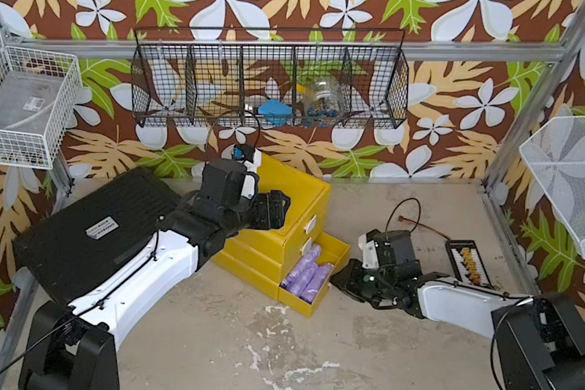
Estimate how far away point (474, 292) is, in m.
0.614
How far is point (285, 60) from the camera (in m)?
0.950
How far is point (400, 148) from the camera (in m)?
1.198
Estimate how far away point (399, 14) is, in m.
0.906
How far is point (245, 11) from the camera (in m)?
0.901
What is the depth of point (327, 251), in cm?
103.4
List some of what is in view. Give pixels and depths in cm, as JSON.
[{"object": "blue object in basket", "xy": [276, 113], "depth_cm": 95.7}, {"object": "white wire basket", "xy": [13, 106], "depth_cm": 87.1}, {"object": "black wire basket", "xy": [244, 77], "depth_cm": 99.1}, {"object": "red black cable", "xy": [401, 218], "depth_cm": 114.9}, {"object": "black tool case", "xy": [76, 241], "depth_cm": 100.7}, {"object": "black parallel charging board", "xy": [471, 269], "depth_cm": 103.9}]
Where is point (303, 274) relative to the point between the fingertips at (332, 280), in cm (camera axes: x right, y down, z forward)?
-6.3, -1.2, 0.9
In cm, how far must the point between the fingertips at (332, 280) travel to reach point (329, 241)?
10.2
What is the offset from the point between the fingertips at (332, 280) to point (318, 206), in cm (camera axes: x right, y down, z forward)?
-4.2, -15.7, -8.7
